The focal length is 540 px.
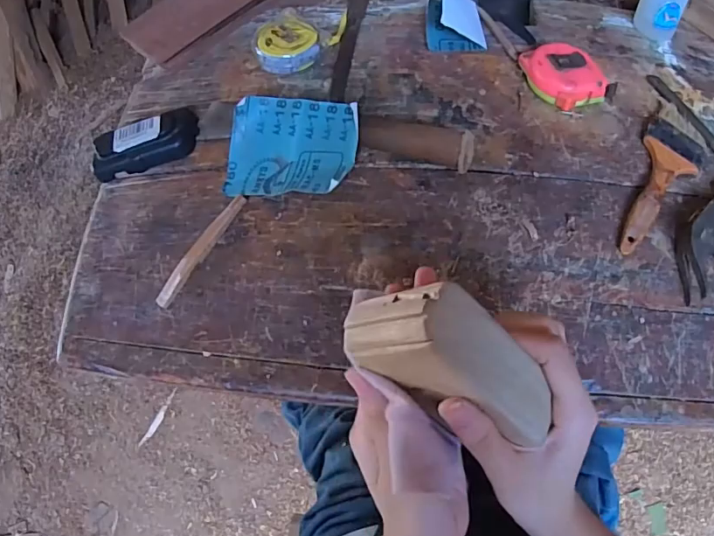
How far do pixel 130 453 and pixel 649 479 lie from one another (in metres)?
1.31

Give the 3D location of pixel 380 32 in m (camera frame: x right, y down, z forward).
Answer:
(0.022, -0.240, 0.507)

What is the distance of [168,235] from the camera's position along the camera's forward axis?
0.43 m

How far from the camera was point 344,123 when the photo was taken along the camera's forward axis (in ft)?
1.39

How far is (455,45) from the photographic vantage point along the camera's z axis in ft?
1.61

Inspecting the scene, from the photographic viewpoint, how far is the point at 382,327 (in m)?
0.24

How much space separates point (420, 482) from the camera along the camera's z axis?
240mm

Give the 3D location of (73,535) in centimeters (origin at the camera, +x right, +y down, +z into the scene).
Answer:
(-76.9, 67.9, 114.5)

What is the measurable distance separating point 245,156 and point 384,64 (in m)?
0.16

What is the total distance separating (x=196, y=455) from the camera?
122.1cm

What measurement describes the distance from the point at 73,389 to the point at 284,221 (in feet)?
3.88

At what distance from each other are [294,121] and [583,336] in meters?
0.28

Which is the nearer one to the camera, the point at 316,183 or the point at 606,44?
the point at 316,183

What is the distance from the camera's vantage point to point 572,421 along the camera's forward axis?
25.2cm

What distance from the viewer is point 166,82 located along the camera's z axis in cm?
50.8

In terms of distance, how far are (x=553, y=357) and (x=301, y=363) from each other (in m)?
0.19

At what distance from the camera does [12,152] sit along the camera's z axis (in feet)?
5.38

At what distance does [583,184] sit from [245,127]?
0.29m

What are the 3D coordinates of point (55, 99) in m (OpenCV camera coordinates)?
(-1.084, -0.642, 1.654)
